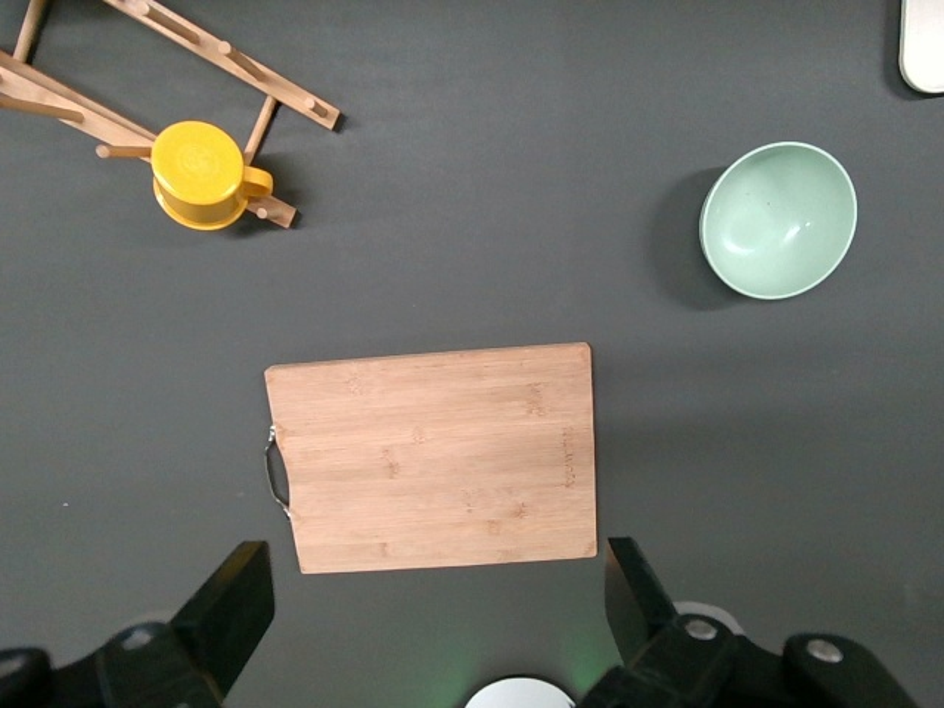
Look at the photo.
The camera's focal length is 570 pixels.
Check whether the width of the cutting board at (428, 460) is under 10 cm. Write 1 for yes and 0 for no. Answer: 0
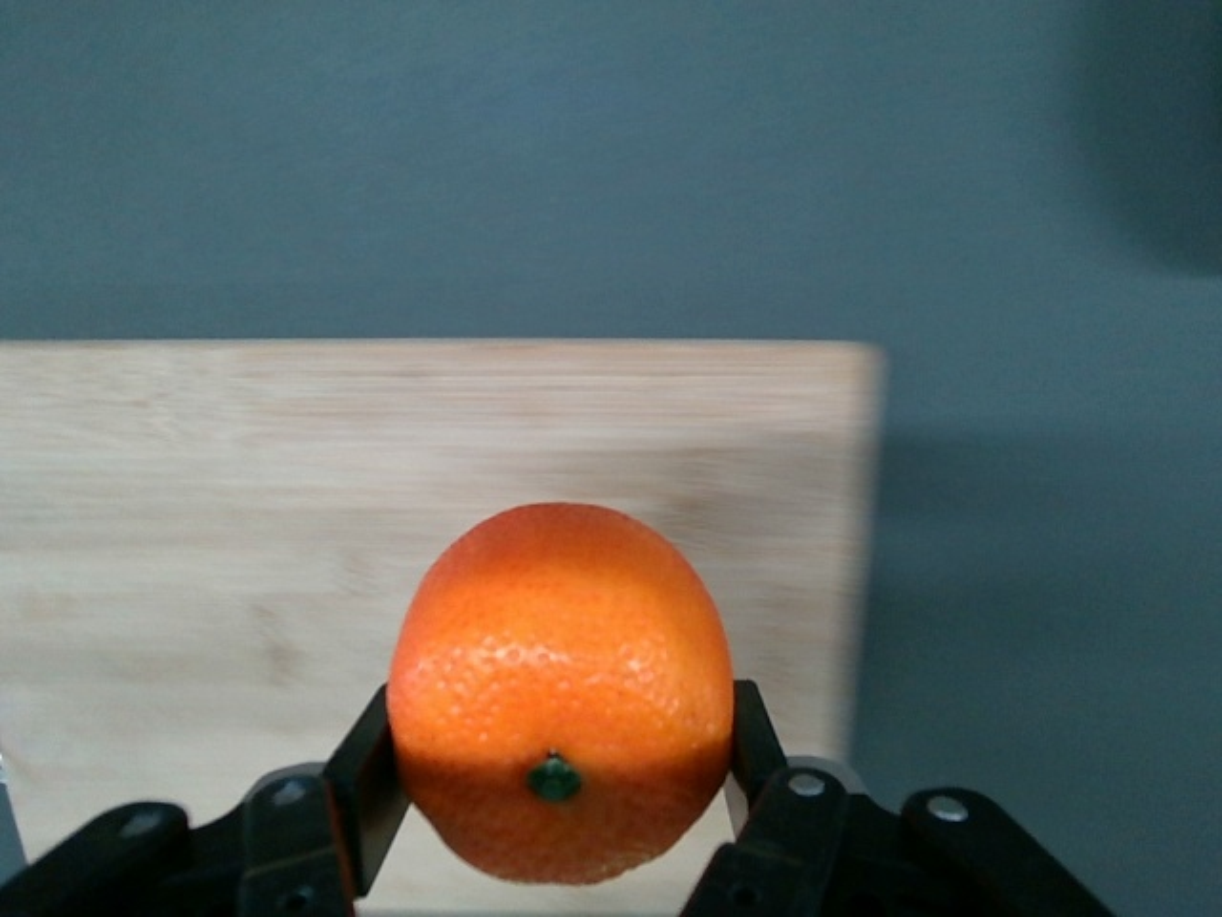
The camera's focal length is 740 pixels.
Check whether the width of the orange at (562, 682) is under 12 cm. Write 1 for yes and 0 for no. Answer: 1
